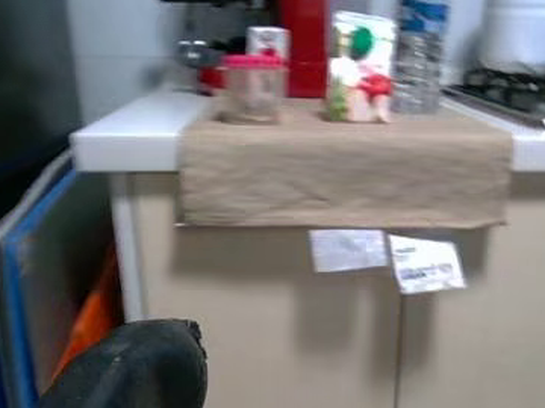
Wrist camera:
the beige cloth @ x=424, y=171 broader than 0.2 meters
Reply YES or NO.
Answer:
NO
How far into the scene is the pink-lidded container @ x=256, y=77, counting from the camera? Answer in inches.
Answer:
I'd say 23.7 inches.
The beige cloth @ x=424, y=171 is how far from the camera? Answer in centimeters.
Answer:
Approximately 59.4 centimeters.
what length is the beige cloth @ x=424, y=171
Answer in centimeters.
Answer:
Looks like 31.4 centimeters.
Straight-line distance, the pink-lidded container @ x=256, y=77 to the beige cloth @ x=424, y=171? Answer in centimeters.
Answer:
About 18.9 centimeters, straight-line.
